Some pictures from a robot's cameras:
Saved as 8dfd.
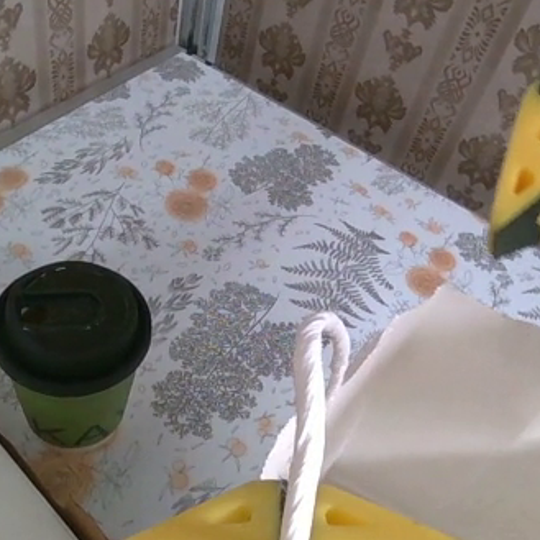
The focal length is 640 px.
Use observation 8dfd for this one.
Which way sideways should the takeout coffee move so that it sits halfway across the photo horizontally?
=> Right.
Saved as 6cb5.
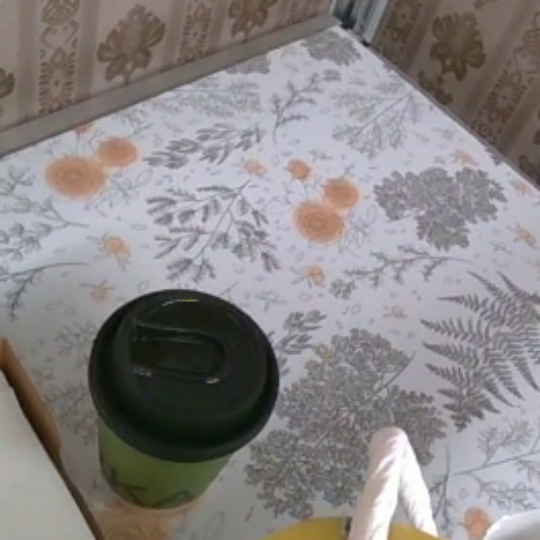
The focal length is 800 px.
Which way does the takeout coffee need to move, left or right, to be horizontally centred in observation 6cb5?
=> Right.
